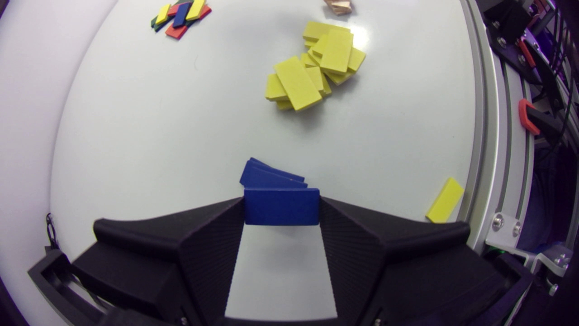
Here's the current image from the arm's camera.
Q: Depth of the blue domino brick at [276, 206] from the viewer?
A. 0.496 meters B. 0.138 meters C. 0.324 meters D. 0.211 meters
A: B.
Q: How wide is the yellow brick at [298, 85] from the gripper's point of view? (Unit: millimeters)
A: 20 millimeters
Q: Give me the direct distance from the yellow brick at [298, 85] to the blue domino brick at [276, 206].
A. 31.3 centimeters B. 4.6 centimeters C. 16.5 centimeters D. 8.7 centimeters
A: D.
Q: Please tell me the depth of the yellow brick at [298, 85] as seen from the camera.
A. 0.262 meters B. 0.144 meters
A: B.
